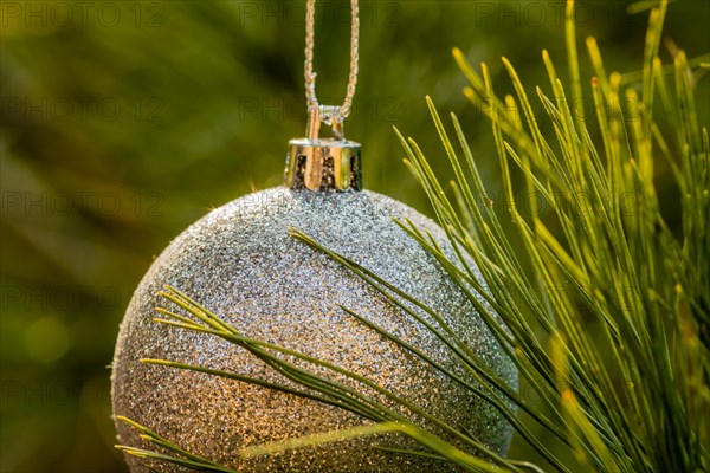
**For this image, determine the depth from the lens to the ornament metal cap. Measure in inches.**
about 8.8 inches

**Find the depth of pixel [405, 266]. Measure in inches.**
about 8.2 inches

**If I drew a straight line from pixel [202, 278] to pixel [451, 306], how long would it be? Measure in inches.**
about 1.4 inches

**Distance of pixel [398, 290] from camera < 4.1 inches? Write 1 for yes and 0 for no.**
0

